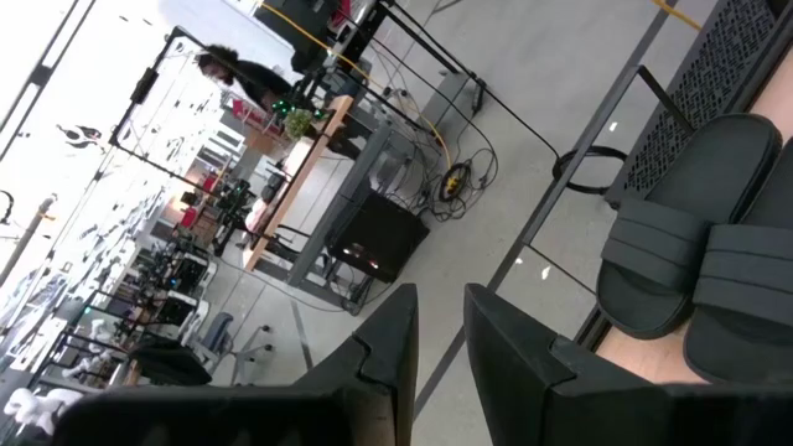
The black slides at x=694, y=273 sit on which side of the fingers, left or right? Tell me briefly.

Easy: right.

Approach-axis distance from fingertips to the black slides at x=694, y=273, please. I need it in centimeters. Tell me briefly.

Roughly 21.7 centimetres ahead of the tips.

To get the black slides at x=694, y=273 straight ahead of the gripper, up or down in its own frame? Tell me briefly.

It's down in the gripper's frame.

